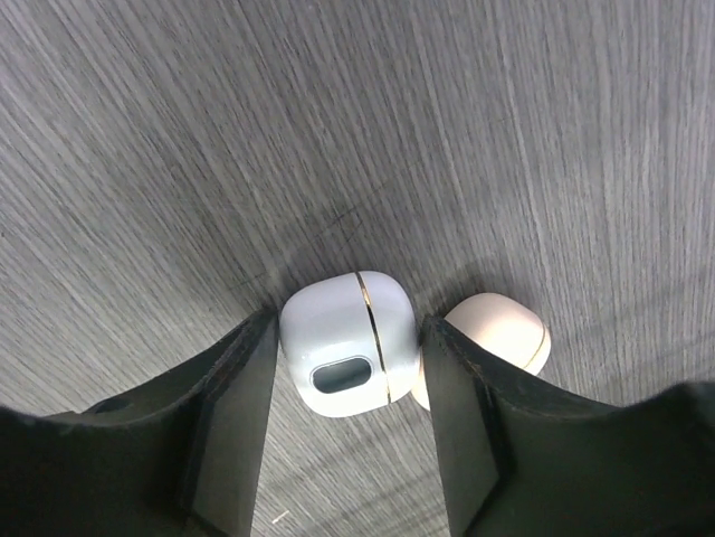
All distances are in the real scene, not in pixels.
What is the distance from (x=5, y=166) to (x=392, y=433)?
169 mm

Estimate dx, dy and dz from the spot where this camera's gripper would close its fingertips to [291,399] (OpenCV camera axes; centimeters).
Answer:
(-2.3, 3.3, 2.3)

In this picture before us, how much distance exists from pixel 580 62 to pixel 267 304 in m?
0.12

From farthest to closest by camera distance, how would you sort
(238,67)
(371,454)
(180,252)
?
(371,454), (180,252), (238,67)

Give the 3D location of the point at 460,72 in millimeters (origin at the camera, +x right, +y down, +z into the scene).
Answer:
(29, -57, 126)

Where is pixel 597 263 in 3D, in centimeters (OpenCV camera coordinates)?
(9.6, -0.3, 17.5)

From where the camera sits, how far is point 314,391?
0.14 m

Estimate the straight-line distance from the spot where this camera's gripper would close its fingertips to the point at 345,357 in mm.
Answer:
15

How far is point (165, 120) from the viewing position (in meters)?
0.11

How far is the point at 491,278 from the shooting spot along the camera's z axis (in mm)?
166

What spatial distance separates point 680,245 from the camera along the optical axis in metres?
0.18

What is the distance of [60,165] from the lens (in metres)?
0.11

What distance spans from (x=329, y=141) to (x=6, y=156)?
8.3 cm

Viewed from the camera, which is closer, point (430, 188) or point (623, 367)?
point (430, 188)

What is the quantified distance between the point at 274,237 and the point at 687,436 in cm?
11.8

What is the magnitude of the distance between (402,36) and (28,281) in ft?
0.42

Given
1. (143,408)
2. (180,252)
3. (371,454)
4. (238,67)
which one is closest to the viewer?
(143,408)

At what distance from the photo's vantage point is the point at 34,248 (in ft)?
0.40

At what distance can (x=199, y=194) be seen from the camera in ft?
0.41

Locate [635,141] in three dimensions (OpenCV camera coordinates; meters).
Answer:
(0.096, -0.045, 0.151)

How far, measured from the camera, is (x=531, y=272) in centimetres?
16.9

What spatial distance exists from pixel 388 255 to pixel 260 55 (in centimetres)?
7.2

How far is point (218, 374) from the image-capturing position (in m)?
0.09

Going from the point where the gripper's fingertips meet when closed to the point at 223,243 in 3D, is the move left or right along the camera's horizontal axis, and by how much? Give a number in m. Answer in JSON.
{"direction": "left", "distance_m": 0.038}

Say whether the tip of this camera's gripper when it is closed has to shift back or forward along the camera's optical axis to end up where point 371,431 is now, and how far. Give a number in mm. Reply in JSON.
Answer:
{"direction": "forward", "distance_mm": 44}

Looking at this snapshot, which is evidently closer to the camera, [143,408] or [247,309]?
[143,408]
